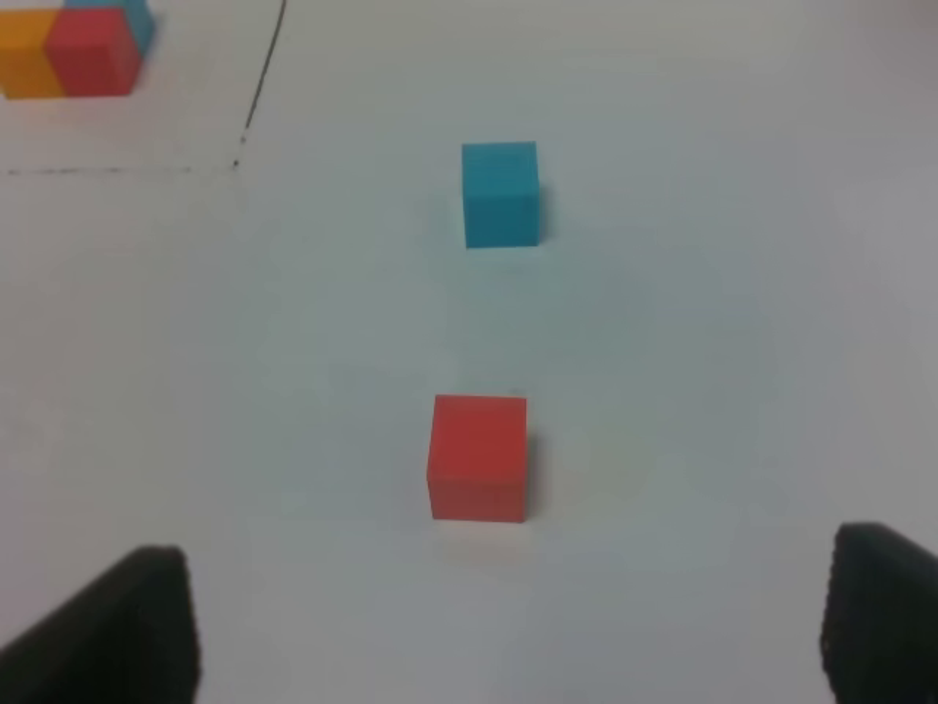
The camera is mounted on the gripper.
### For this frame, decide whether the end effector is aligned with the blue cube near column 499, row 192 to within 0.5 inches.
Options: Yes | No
No

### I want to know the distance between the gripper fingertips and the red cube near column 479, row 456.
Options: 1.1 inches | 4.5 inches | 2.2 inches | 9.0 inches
9.0 inches

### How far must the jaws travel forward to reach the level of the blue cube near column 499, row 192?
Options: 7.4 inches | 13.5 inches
13.5 inches

